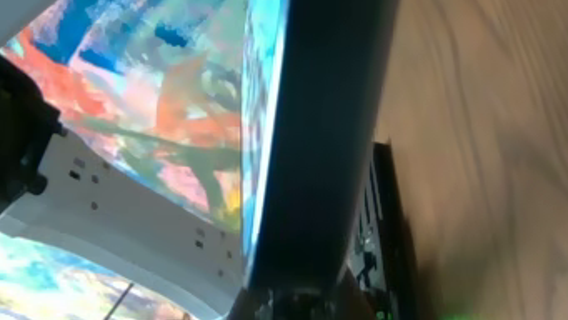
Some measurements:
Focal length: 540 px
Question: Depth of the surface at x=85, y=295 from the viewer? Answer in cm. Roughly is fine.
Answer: Approximately 180 centimeters.

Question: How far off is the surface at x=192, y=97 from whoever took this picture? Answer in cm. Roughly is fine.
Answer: Approximately 109 centimeters.

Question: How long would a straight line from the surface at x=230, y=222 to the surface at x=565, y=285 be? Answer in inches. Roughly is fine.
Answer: Approximately 45 inches.

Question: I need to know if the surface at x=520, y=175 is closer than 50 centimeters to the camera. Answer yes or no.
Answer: Yes.

